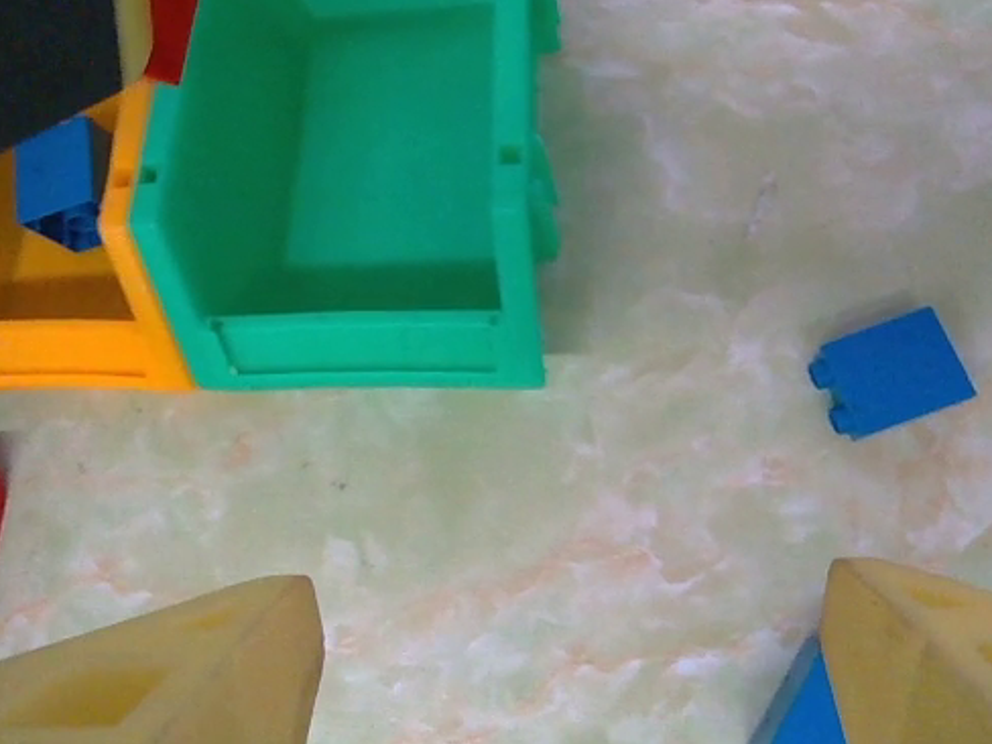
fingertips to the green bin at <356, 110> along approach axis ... 26 cm
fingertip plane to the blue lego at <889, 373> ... 15 cm
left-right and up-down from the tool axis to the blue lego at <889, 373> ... 10 cm to the right, then 6 cm down
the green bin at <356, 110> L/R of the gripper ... left
